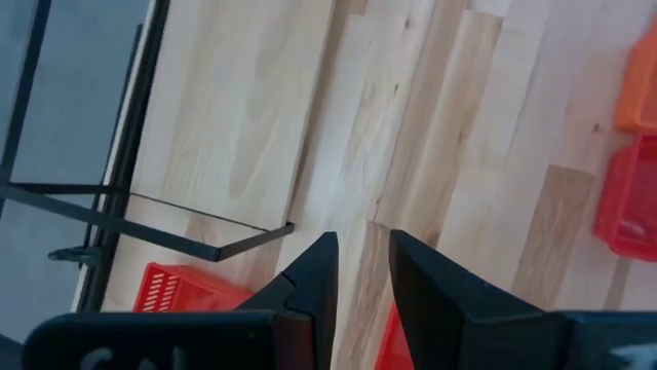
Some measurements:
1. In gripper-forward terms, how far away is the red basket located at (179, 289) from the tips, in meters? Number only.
0.258
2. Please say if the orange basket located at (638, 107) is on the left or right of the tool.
right
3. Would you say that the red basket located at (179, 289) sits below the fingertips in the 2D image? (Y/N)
Y
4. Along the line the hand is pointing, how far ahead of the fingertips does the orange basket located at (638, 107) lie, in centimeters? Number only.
23.0
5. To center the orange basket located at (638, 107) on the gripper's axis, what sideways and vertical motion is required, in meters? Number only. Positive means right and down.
0.284, -0.020
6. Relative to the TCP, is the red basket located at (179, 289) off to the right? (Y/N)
N
